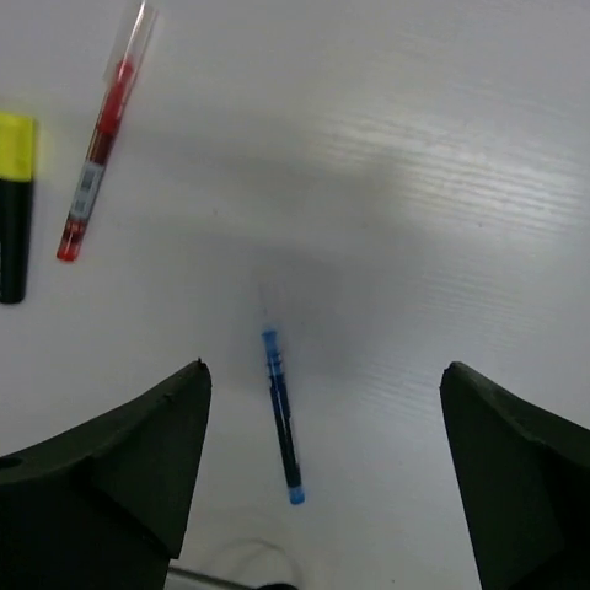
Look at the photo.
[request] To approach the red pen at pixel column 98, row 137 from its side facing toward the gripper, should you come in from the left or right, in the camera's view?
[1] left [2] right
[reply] 2
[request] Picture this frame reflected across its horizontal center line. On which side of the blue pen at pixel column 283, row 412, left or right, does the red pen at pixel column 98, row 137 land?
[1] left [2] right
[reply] 1
